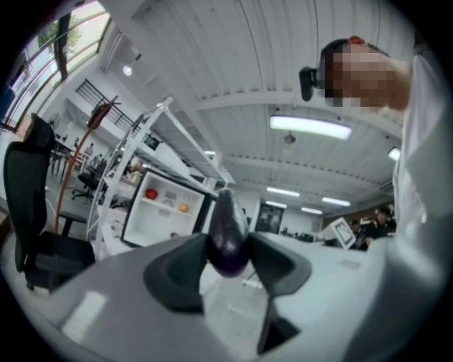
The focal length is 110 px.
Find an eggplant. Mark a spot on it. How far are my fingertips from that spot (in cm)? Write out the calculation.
Where the fingertips would meet: pixel (234, 229), depth ≈ 11.0 cm
Eggplant: pixel (228, 237), depth ≈ 10.3 cm
Forward = object depth - fingertip depth = 10.3 - 11.0 = -0.7 cm
Right of the fingertips ≈ -0.7 cm
Down from the fingertips ≈ 0.5 cm
Total distance = √(forward² + right² + down²) = √((-0.7)² + (-0.7)² + 0.5²) = 1.1 cm
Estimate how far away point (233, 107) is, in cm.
170.2
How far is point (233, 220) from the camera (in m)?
0.11
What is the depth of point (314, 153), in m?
1.98
